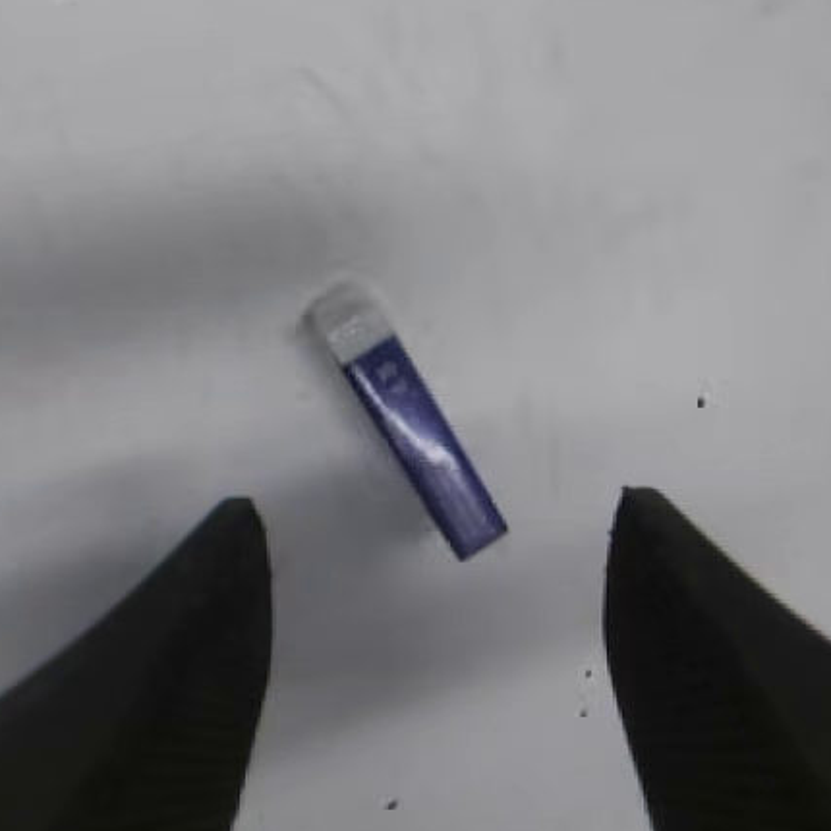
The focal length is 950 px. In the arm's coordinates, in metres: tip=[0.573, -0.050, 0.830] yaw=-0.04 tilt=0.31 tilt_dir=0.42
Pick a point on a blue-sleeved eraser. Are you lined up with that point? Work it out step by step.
Blue-sleeved eraser: pixel (406, 424)
Spot straight below the gripper: (353, 422)
Error right in the image ≈ 0.006 m
Error up in the image ≈ 0.003 m
Image right, in the arm's axes = (cos(yaw), sin(yaw)) = (cos(-0.04), sin(-0.04)) = (0.999, -0.040)
Image up, in the arm's axes = (-sin(yaw), cos(yaw)) = (0.040, 0.999)
Move = error right × image right + error up × image up = 0.006 × (0.999, -0.040) + 0.003 × (0.040, 0.999) = (0.006, 0.003) m
Target = tip + move = (0.573, -0.050) + (0.006, 0.003) = (0.579, -0.047) m
Distance to move = √(0.006² + 0.003²) = 0.007 m
Lined up (within 0.02 m)? 0.007 < 0.02, so yes
